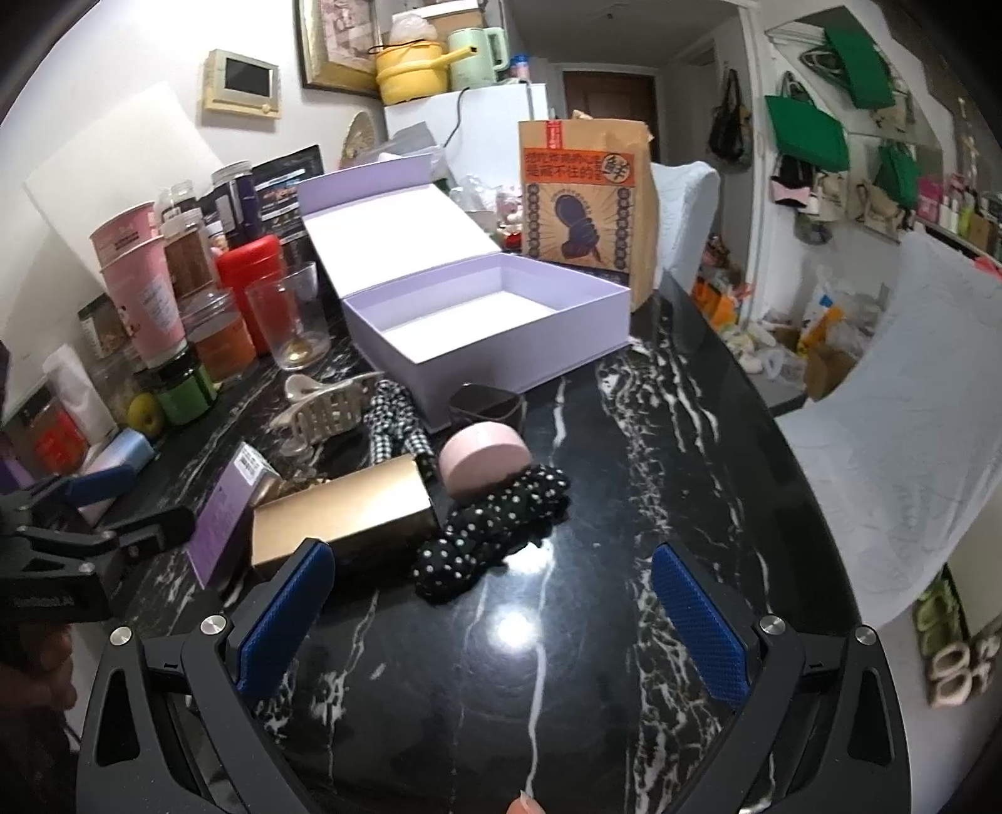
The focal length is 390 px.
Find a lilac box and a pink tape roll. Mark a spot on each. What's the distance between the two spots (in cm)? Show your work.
Lilac box: at (443, 312), depth ≈ 46.7 cm
Pink tape roll: at (485, 453), depth ≈ 19.6 cm
Difference across the image ≈ 16.9 cm
Depth difference = 46.7 - 19.6 = 27.1 cm
Distance = √(difference across the image² + depth difference²) = √(16.9² + 27.1²) = 31.9 cm
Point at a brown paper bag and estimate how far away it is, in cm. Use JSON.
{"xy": [589, 196], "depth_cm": 37.3}
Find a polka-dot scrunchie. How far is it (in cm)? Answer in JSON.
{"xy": [481, 532], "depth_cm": 18.6}
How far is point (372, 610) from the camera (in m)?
0.18
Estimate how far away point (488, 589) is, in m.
0.18
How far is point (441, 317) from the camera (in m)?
0.46
